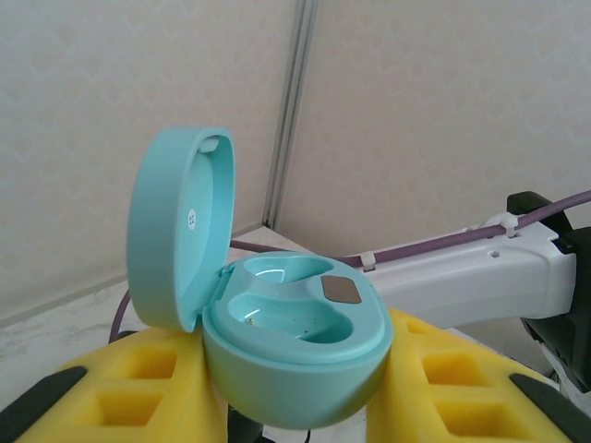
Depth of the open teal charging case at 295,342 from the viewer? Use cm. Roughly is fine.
6 cm.
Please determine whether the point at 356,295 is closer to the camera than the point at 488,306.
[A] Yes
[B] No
A
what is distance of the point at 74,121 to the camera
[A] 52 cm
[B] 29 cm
A
